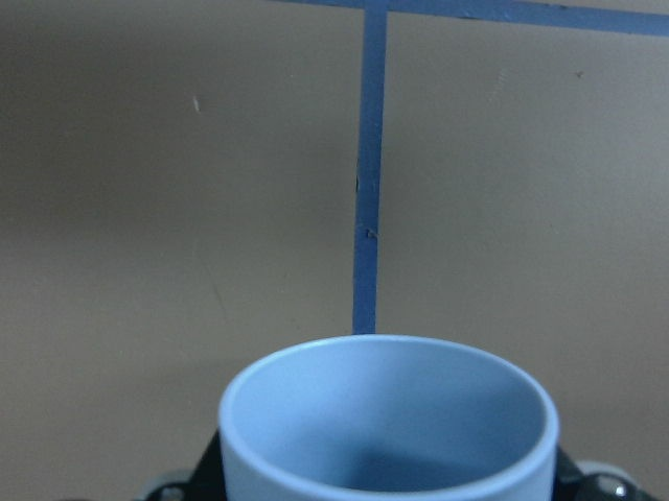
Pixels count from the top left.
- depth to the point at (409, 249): 21cm
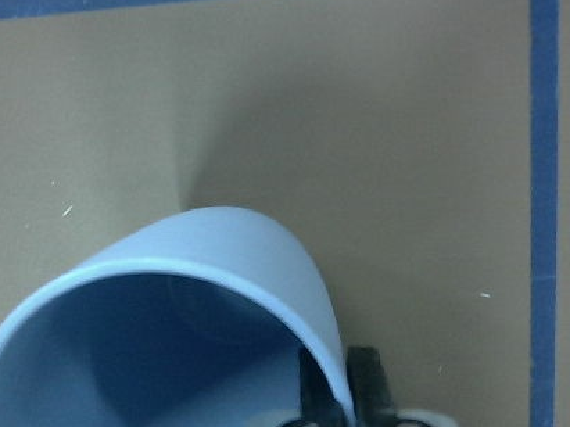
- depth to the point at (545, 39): 23cm
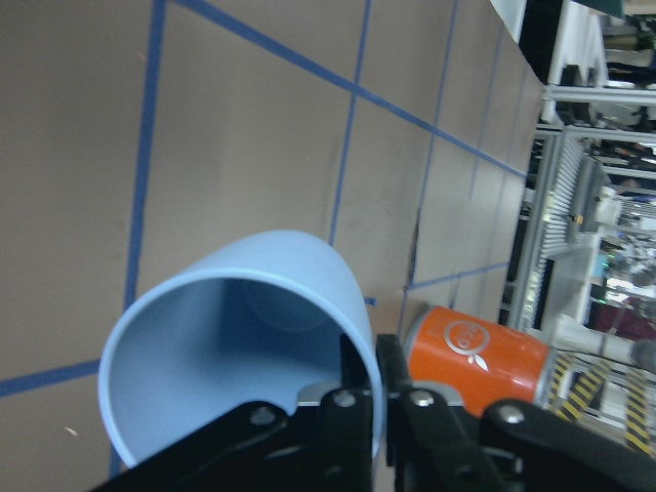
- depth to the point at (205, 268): 13cm
